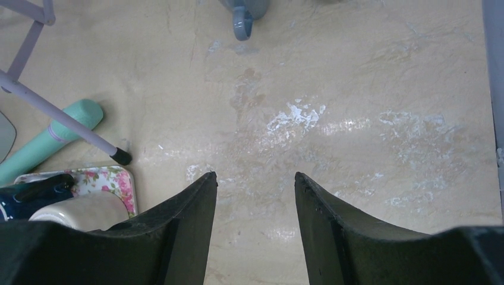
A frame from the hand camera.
Which side of centre, right or left, is the only one the dark blue mug located at (25,197) is absent from? -> right
Taking the top-left corner as the origin, which would have the maximum y pixel coordinate, the teal toy microphone located at (84,110) or the dark blue mug located at (25,197)? -> the dark blue mug
